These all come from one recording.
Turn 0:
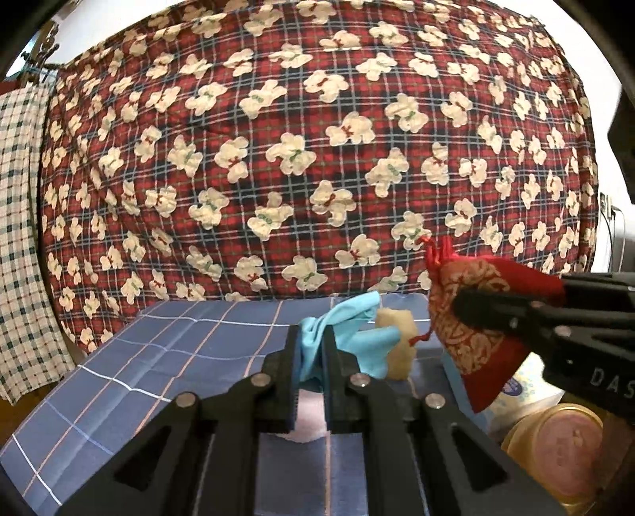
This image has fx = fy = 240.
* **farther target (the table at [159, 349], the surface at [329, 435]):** table at [159, 349]
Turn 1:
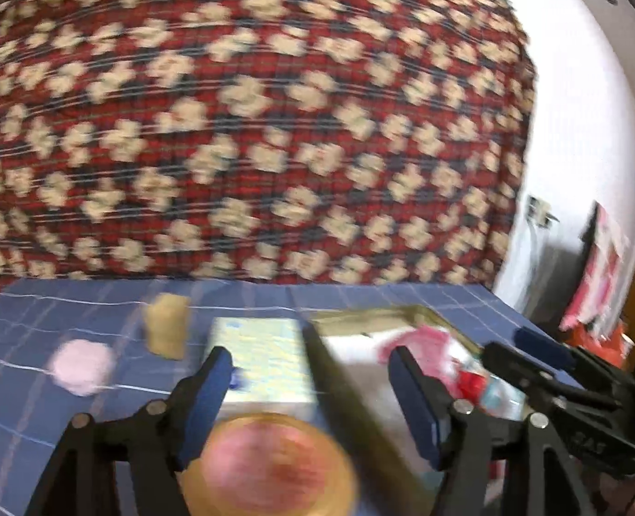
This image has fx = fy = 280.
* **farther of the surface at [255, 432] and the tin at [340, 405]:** tin at [340, 405]
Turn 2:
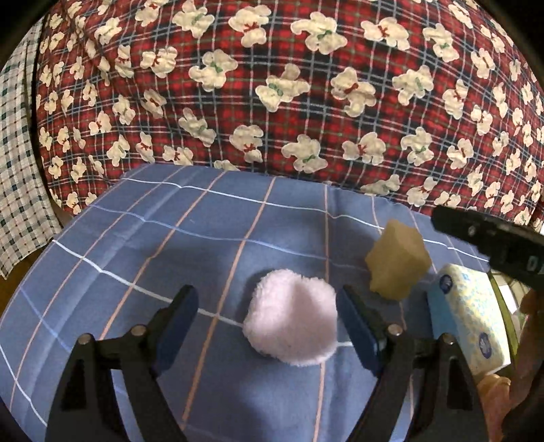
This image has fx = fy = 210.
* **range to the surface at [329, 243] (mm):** 234
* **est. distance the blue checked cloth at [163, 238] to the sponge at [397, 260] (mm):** 241
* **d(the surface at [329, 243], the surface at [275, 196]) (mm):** 114
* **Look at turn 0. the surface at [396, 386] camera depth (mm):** 218
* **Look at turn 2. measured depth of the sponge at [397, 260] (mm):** 157
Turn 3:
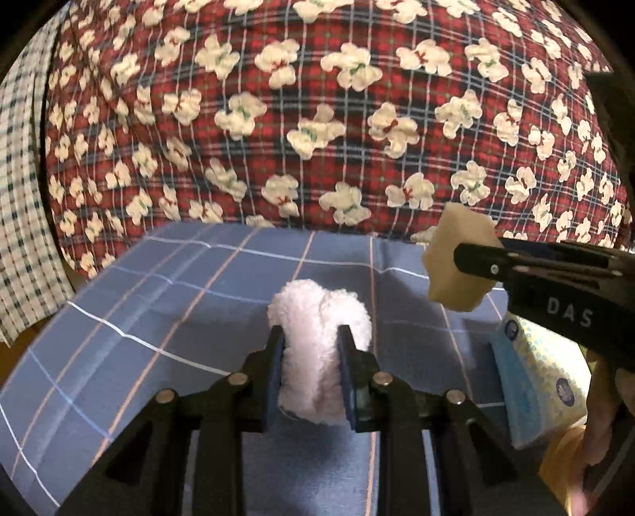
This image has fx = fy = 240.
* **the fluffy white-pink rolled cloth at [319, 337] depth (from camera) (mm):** 107
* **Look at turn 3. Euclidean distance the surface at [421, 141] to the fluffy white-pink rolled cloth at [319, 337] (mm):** 296
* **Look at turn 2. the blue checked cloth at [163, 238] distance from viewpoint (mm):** 215
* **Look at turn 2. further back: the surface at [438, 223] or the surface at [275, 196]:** surface at [275, 196]
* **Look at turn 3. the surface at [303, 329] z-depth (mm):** 109
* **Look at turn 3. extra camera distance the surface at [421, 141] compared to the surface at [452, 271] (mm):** 122
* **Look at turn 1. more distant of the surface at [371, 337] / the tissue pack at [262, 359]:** surface at [371, 337]
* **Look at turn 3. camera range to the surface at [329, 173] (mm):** 315
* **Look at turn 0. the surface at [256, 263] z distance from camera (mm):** 416
